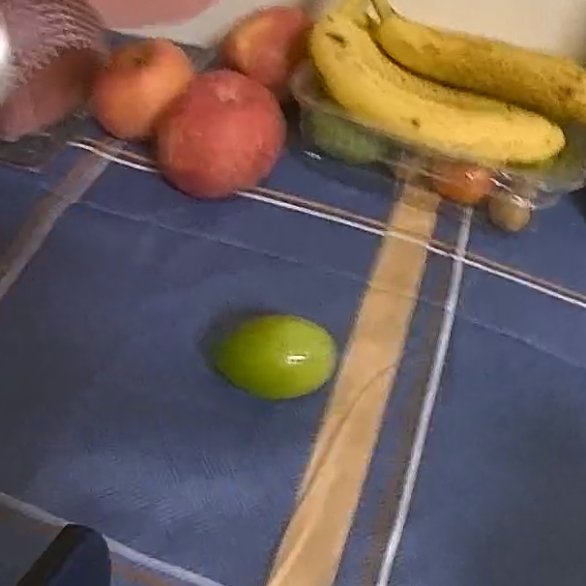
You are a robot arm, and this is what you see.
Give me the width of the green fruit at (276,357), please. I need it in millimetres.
38
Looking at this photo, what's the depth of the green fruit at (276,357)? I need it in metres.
0.254
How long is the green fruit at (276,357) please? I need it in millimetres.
58
